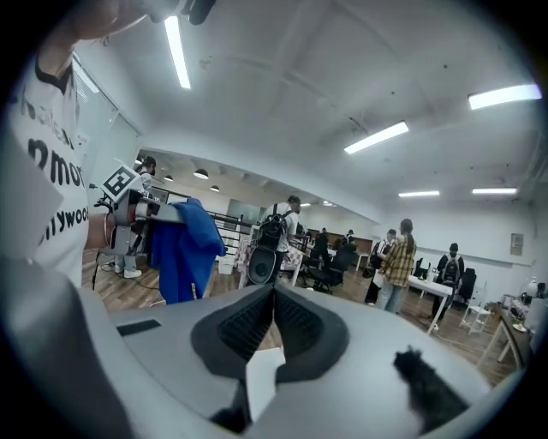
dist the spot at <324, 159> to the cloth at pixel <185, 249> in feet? 13.1 feet
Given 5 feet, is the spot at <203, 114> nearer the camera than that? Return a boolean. false
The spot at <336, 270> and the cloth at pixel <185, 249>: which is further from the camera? the spot at <336, 270>
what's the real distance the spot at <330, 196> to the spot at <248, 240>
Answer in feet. 9.1 feet
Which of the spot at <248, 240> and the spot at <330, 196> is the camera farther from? the spot at <330, 196>
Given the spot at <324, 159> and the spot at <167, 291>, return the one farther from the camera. the spot at <324, 159>
